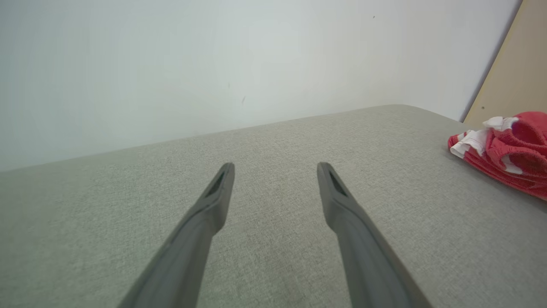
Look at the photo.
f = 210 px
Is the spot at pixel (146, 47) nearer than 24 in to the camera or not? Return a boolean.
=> True
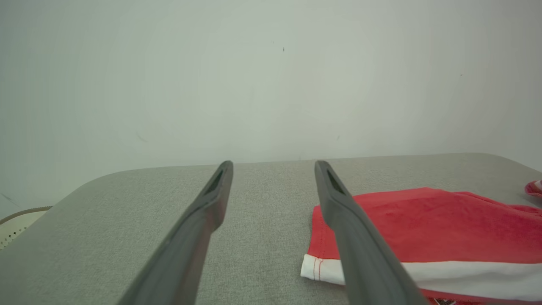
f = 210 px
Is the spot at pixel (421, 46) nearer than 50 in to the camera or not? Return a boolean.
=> True
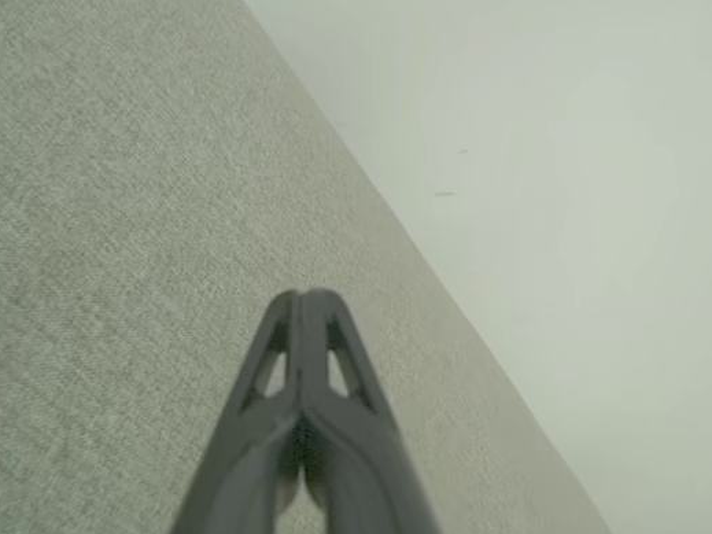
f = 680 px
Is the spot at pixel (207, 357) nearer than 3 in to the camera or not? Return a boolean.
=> False
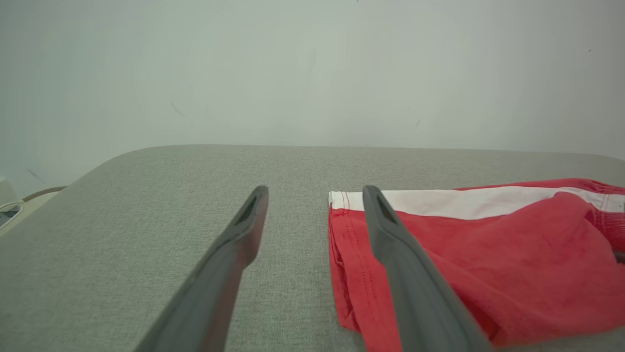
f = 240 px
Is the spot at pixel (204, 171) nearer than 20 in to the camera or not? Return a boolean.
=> True
